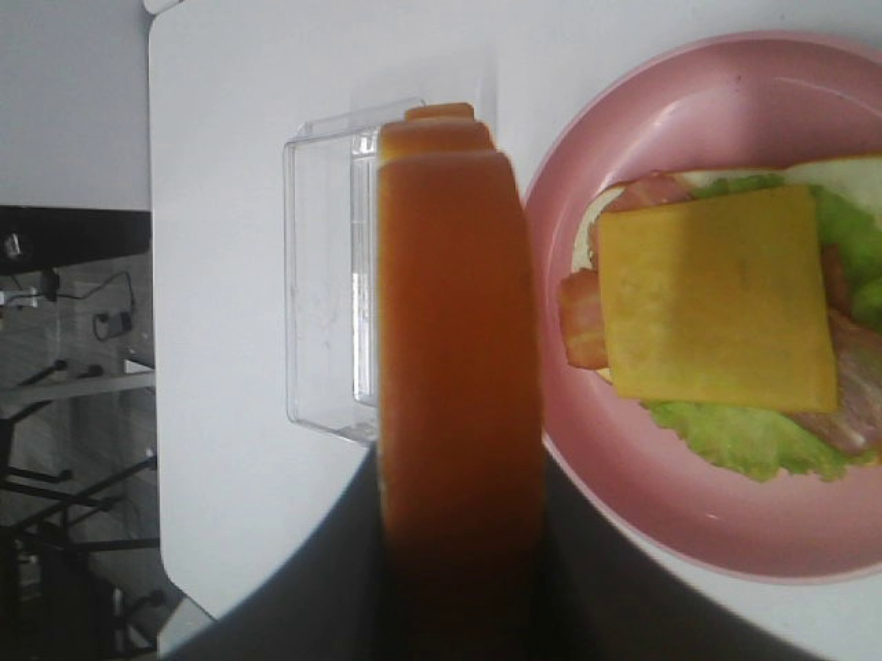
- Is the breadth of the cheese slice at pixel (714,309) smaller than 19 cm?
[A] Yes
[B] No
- A
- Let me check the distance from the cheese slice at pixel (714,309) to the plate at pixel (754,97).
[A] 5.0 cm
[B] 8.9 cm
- B
